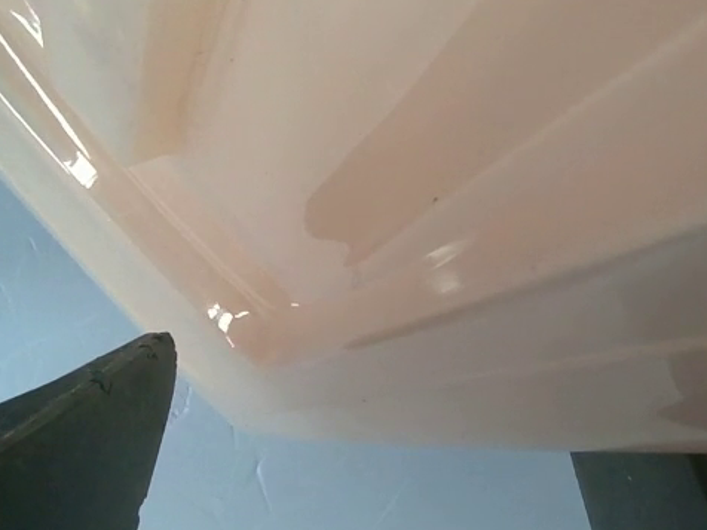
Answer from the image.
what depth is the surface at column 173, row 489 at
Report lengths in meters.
Close to 0.367m.
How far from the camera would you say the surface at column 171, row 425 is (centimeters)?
Looks like 37.9cm.
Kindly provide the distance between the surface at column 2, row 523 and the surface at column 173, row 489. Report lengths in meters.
Close to 0.305m.
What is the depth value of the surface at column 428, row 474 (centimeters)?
40.5cm or so.
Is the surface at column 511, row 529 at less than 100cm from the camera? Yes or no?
Yes
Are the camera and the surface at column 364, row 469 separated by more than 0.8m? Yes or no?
No
